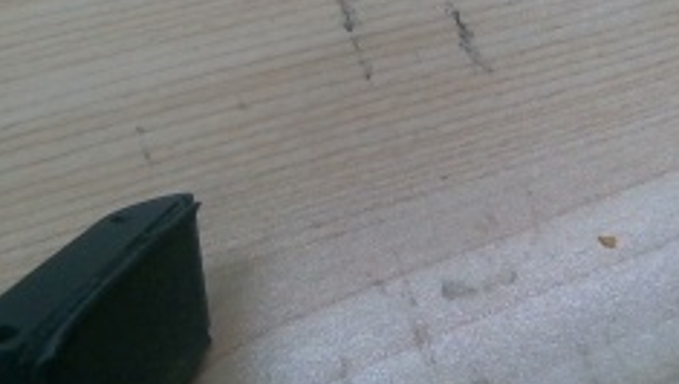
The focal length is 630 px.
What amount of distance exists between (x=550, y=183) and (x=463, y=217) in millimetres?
17

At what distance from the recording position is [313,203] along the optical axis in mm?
111

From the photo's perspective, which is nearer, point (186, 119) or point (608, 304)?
point (608, 304)

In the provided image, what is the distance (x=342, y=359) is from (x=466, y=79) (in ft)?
0.186

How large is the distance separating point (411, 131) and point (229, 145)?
33mm

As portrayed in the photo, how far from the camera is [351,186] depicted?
0.365 ft

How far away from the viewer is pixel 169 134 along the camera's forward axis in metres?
0.121

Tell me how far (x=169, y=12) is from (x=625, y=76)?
0.093m

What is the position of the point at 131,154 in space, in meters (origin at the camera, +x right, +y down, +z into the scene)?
(-0.037, -0.007, 0.120)

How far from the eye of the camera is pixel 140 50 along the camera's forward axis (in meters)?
0.131

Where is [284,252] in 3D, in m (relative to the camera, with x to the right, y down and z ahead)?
(-0.009, 0.010, 0.107)

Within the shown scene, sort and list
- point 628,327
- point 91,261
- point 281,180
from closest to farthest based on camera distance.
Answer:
point 91,261, point 628,327, point 281,180

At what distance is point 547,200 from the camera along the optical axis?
105mm

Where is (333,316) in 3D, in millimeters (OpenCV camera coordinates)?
(-1, 20, 101)

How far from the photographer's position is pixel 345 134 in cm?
11.6

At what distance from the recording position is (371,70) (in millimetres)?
122

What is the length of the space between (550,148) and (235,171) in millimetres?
57

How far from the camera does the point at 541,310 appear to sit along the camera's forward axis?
0.097 metres

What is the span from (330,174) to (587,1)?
0.064 metres

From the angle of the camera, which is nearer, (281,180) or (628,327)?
(628,327)

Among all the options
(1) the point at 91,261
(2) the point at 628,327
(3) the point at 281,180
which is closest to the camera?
(1) the point at 91,261

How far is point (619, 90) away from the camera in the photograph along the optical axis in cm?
11.3
